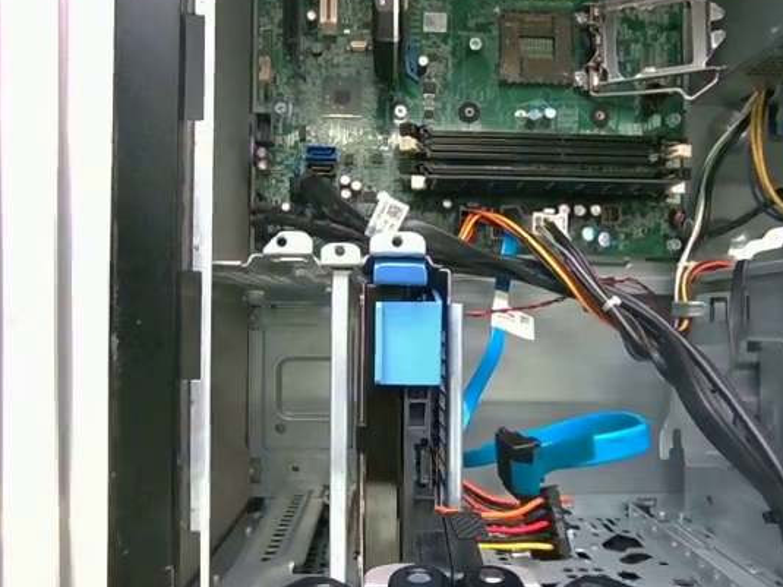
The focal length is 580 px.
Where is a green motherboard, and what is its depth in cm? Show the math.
Pixel: (491, 51)
Edges: (256, 107), (684, 107)
Apparent size = 684 - 256 = 428 px
True size ≈ 24.2 cm
Distance = focal length * true size / apparent size = 580 * 24.2 / 428 = 32.8 cm
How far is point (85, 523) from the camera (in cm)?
33.4
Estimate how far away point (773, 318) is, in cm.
25.6
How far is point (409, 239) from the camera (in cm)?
18.1
